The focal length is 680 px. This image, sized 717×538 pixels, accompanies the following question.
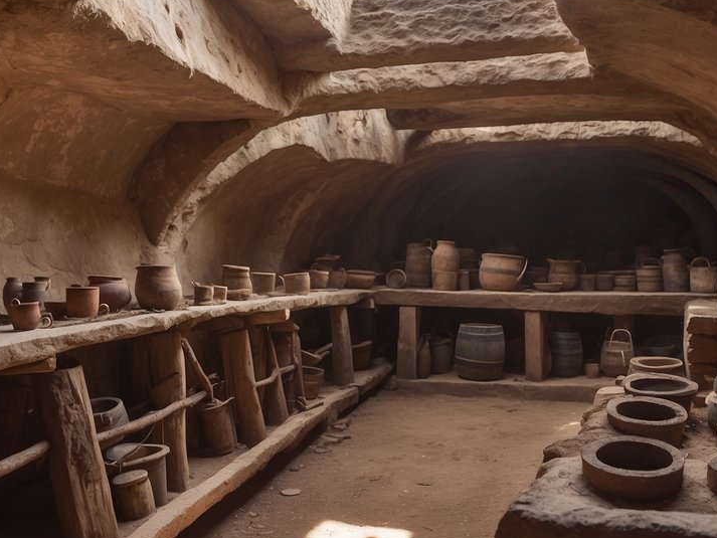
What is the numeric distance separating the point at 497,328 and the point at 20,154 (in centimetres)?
568

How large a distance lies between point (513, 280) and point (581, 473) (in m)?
5.58

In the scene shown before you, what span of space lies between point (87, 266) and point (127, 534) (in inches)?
82.0

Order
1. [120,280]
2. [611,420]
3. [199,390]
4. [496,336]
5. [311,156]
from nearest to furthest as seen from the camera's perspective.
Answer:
[611,420] → [120,280] → [199,390] → [311,156] → [496,336]

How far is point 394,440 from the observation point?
20.2 ft

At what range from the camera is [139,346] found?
15.3 ft

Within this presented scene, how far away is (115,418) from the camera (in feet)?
12.6

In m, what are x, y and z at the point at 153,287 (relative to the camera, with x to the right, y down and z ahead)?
(-1.35, 0.12, 4.45)

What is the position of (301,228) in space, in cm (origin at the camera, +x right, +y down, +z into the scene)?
(-70, -48, 823)

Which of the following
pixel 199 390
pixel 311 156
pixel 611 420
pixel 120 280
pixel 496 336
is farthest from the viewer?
pixel 496 336

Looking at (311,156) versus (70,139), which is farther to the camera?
(311,156)

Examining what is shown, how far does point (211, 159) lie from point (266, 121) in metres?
0.54

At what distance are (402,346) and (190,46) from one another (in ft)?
17.2

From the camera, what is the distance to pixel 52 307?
390 cm

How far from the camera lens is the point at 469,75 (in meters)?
5.61

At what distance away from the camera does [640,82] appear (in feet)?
16.6

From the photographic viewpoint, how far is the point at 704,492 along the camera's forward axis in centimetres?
262

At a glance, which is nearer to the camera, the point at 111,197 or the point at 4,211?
the point at 4,211

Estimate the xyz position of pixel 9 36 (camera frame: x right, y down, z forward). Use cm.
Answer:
(-163, -108, 318)

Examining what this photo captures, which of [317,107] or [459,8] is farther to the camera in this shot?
[317,107]

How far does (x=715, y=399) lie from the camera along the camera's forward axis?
385cm

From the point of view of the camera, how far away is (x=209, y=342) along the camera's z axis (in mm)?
6380

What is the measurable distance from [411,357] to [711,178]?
430 cm
